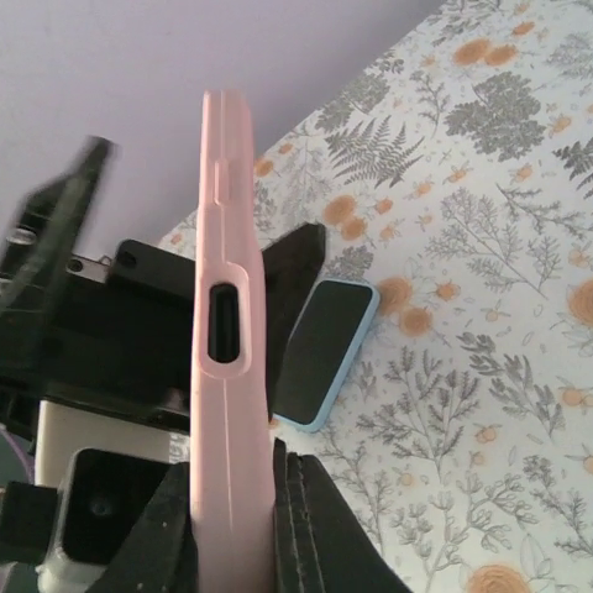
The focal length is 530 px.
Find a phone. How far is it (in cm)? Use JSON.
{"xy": [336, 315], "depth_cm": 51.6}
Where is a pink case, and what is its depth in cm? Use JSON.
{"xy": [231, 445], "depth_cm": 7.8}
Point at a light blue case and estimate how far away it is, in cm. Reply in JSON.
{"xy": [315, 425], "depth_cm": 47.4}
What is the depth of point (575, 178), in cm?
44.9
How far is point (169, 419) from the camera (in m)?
0.203
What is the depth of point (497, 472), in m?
0.371
